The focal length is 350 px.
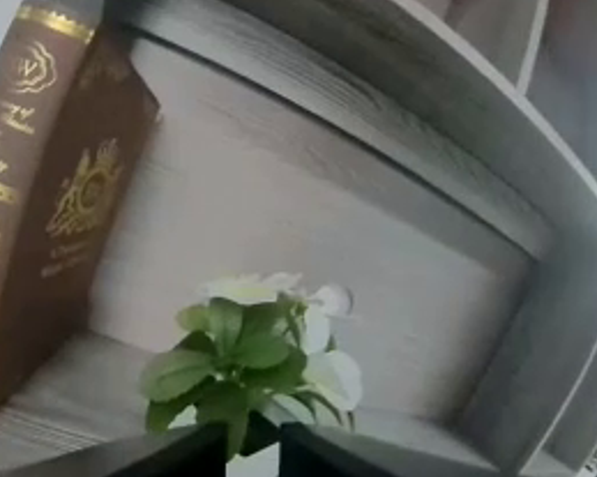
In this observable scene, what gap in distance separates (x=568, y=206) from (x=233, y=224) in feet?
1.25

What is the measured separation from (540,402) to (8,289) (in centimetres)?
56.1

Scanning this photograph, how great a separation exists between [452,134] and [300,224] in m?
0.18

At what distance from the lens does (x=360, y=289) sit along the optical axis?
1.261ft

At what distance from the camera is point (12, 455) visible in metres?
0.13

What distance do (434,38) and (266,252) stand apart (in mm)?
229

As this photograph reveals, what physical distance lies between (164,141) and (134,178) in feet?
0.14

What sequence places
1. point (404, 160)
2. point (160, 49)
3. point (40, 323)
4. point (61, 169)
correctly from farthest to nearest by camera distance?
point (404, 160), point (160, 49), point (40, 323), point (61, 169)

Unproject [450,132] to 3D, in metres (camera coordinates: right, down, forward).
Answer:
(0.158, -0.109, 0.348)

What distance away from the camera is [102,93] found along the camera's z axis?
15.6 centimetres

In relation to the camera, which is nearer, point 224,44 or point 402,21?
point 402,21

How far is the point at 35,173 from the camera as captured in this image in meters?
0.13

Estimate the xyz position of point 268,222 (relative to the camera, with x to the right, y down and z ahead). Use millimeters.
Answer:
(-28, -16, 333)

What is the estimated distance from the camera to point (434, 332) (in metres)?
0.44

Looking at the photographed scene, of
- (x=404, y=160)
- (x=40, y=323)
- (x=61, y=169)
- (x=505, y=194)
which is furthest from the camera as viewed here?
(x=505, y=194)

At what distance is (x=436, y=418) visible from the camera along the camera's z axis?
0.48m

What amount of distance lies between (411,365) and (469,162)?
0.26m

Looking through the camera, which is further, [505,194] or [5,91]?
[505,194]

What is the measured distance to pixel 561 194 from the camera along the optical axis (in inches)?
13.81

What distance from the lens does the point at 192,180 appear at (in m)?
0.30

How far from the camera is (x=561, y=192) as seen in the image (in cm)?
34.6

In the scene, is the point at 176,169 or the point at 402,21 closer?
the point at 402,21

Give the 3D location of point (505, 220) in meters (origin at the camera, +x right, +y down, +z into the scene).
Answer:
(0.266, -0.025, 0.425)
